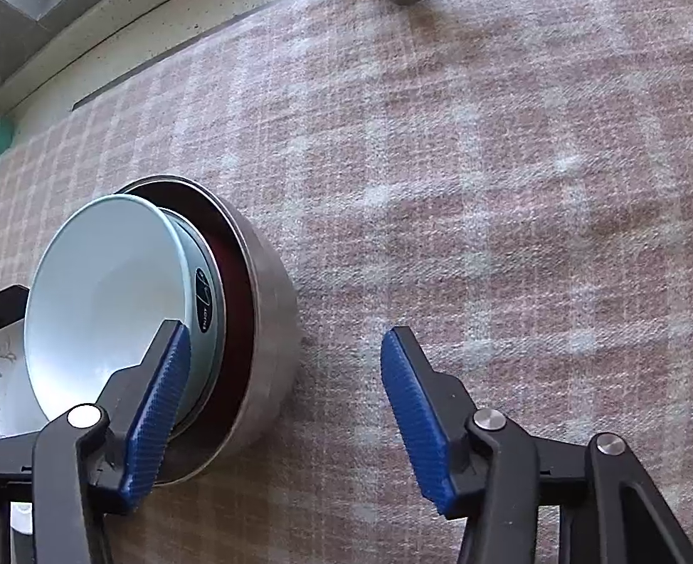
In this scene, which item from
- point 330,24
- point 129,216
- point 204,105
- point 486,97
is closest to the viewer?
point 129,216

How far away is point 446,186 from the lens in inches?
8.10

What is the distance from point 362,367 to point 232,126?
6.92 inches

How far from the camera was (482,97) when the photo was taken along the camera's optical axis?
20.5 cm

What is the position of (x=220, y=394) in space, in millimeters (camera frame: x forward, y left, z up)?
(158, 46, -44)

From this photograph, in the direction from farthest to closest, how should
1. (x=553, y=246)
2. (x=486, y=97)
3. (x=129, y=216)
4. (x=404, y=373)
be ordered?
(x=486, y=97), (x=553, y=246), (x=129, y=216), (x=404, y=373)

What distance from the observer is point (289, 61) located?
10.23 inches

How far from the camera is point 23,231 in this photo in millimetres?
371

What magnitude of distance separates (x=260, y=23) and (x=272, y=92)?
7.4cm

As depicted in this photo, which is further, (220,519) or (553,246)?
(220,519)

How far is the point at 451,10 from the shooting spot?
0.719ft

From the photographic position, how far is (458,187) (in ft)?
0.666

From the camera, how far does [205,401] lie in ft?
0.507

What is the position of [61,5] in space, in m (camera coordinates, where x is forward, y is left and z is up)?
(0.384, 0.353, 0.343)

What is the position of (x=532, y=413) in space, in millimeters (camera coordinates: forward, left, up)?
(174, -82, -59)

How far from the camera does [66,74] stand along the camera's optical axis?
18.81 inches

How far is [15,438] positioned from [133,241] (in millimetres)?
111

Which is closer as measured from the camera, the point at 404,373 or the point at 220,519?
the point at 404,373

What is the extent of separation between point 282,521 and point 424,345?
0.120 m

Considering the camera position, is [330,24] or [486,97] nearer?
[486,97]

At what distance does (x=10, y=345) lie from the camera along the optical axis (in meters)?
0.287

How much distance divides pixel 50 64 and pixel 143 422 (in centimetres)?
64.6

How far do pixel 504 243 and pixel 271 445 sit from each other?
0.502 ft
